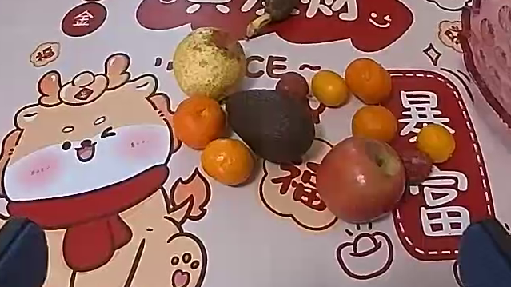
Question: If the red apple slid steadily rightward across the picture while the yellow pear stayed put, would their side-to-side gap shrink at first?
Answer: no

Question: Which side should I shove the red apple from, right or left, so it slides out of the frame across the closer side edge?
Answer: left

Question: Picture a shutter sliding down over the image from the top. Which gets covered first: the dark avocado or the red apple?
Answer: the dark avocado

